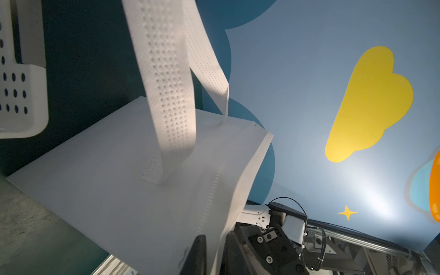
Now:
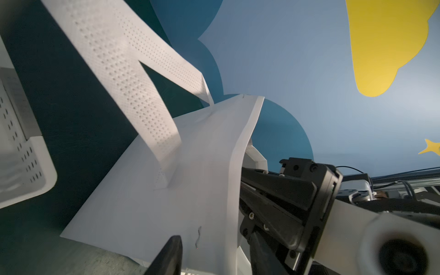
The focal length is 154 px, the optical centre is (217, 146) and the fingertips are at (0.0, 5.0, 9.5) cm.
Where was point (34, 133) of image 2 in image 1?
[38, 61]
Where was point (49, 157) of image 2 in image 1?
[46, 97]
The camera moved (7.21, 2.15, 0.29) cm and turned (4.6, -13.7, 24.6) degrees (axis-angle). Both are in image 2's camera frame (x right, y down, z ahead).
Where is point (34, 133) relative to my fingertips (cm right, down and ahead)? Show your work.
In image 1: (38, 61)
Lens distortion: small
Corrected for the turn = (38, 61) rotated by (-4.6, 13.7, -24.6) degrees = (97, 148)
Disparity in x = 97 - 34 = 63 px
Pixels from centre = 97 - 217 = -120 px
Depth = (focal length * move right - pixels from centre * move ahead) / disparity = (154 * 7.21 - (-120) * 0.29) / 63 = (1110.34 - (-34.8)) / 63 = 1145.14 / 63 = 18.2 cm
Right of the camera = (x - centre x) * depth / focal length = (34 - 217) * 18.2 / 154 = -21.6 cm
Down from the camera = (y - centre y) * depth / focal length = (133 - 146) * 18.2 / 154 = -1.5 cm
Offset = (right, down, depth) - fingertips = (-21.6, -1.5, 18.2) - (0.0, 5.0, 9.5) = (-21.6, -6.5, 8.7) cm
Would closing now pinch that exact spot? no
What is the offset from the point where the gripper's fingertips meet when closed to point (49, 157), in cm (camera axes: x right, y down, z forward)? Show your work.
In image 1: (46, 97)
Lens distortion: small
Corrected for the turn = (46, 97) rotated by (-4.6, 13.7, -24.6) degrees = (111, 171)
Disparity in x = 111 - 49 = 62 px
Pixels from centre = 111 - 217 = -106 px
Depth = (focal length * move right - pixels from centre * move ahead) / disparity = (154 * 7.21 - (-106) * 0.29) / 62 = (1110.34 - (-30.74)) / 62 = 1141.08 / 62 = 18.4 cm
Right of the camera = (x - centre x) * depth / focal length = (49 - 217) * 18.4 / 154 = -20.1 cm
Down from the camera = (y - centre y) * depth / focal length = (157 - 146) * 18.4 / 154 = 1.3 cm
Offset = (right, down, depth) - fingertips = (-20.1, 1.3, 18.4) - (0.0, 5.0, 9.5) = (-20.1, -3.7, 8.9) cm
Would closing now pinch that exact spot? no
